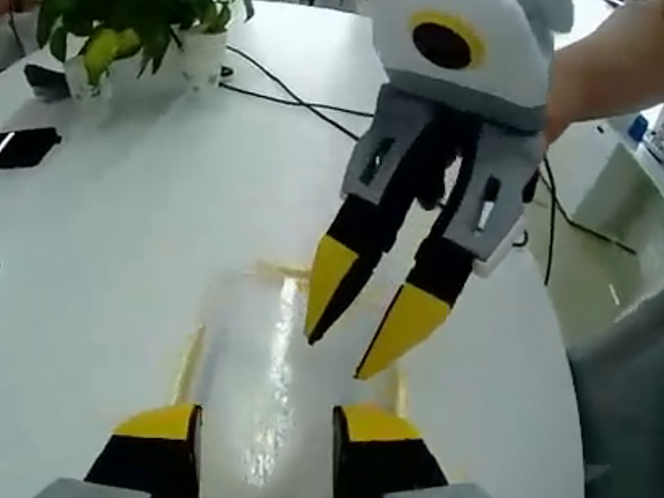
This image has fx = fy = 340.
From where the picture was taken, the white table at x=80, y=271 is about 9.2 in away.
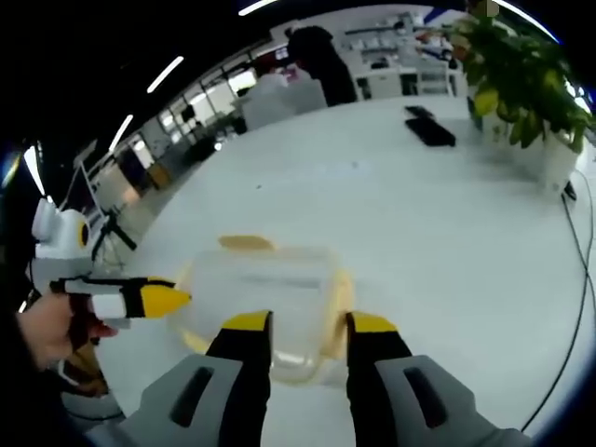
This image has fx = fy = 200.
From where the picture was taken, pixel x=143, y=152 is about 147.6 in away.
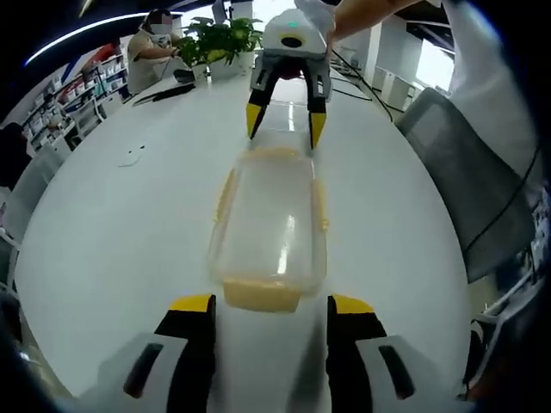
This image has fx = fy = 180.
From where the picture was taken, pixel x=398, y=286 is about 5.7 in away.
